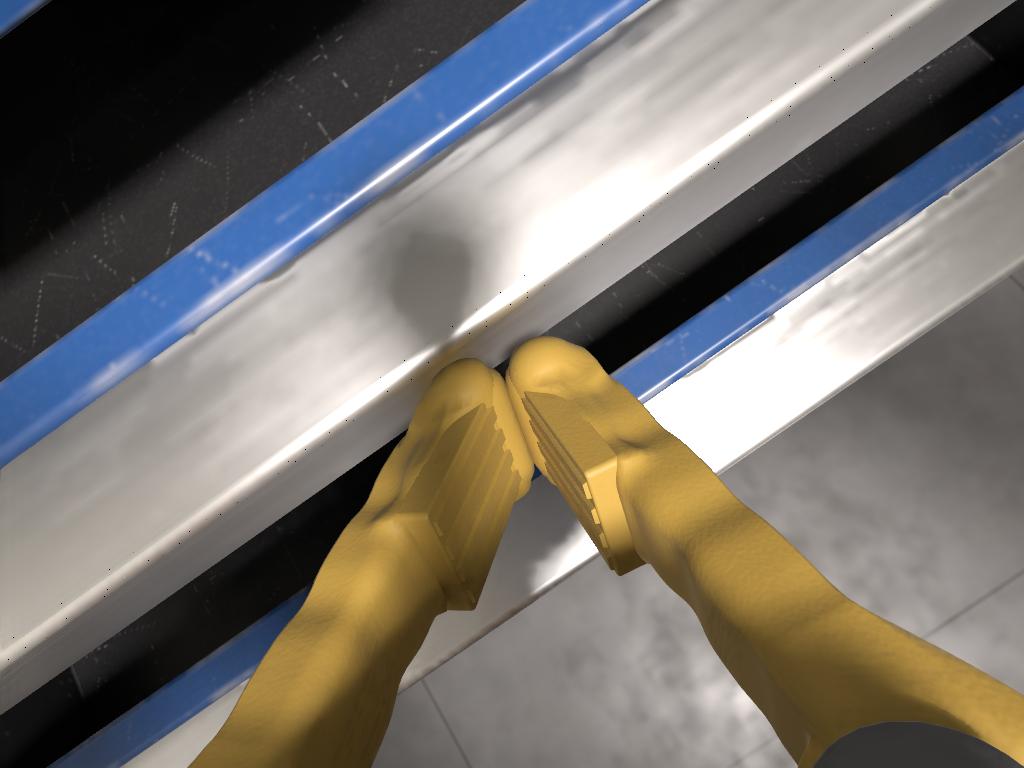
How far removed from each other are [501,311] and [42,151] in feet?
0.94

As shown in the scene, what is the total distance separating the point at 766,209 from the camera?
14.04 inches

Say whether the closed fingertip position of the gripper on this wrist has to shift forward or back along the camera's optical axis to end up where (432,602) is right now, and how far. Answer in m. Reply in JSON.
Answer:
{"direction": "back", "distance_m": 0.032}

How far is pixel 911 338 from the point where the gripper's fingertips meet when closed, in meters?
0.16

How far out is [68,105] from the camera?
29.9cm

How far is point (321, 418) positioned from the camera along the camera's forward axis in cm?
12.0

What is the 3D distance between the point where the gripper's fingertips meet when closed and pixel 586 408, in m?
0.03

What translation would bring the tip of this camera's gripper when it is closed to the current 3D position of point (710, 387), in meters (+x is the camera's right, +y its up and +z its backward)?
(0.068, 0.003, -0.098)

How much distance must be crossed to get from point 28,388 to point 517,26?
11.8cm

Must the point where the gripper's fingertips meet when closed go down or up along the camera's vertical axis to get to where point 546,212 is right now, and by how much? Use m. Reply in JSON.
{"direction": "up", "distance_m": 0.035}

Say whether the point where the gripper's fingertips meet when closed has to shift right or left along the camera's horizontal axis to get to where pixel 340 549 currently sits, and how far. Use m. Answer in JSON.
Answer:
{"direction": "left", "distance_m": 0.027}

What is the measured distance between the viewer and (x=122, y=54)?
0.983 feet

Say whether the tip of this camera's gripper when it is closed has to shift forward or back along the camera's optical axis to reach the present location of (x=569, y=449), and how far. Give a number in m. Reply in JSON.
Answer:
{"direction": "back", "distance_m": 0.036}

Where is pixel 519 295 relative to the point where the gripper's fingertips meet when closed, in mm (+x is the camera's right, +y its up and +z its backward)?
(0, 20, 17)

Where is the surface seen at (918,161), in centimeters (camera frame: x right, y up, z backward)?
(14.2, 7.8, -23.5)

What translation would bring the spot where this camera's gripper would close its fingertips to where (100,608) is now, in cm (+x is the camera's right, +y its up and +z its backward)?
(-7.9, -3.8, 0.9)

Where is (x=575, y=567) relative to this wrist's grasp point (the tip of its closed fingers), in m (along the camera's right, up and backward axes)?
(0.020, -0.059, -0.094)

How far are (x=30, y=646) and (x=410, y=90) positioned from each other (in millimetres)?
126

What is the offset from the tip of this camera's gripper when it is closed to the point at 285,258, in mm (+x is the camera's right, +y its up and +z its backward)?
(-45, 28, 7)

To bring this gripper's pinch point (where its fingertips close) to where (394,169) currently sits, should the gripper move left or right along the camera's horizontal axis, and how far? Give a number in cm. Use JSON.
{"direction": "left", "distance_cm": 2.4}
